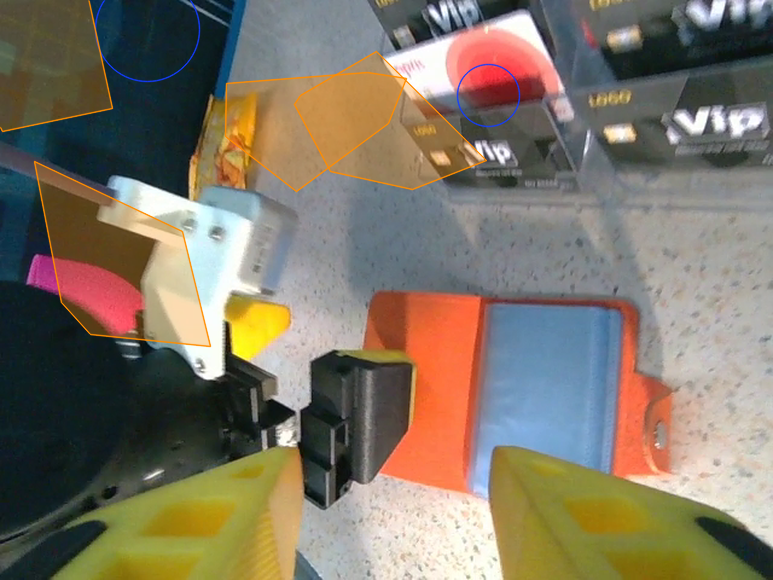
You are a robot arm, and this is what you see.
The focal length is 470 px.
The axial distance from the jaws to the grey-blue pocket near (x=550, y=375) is 108 mm.
